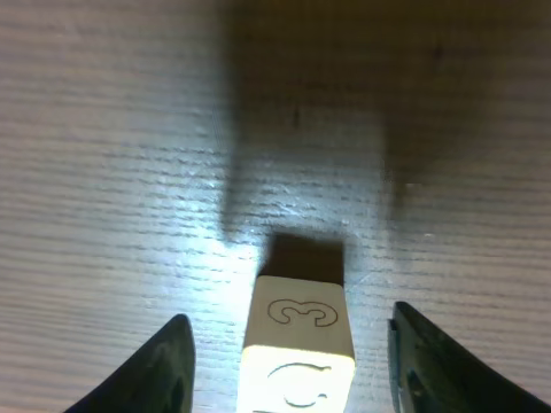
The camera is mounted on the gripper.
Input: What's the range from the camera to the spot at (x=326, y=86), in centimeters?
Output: around 9.6cm
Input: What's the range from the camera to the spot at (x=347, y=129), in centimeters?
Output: around 10.1cm
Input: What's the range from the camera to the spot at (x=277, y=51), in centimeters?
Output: around 9.3cm
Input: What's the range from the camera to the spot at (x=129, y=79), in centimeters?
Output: around 9.9cm
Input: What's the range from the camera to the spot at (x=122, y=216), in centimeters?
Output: around 11.6cm
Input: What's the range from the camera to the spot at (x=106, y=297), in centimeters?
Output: around 13.0cm
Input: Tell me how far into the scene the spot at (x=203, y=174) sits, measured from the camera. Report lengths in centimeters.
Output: around 10.9cm
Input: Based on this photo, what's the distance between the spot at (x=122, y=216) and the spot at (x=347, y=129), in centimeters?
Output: around 7.3cm
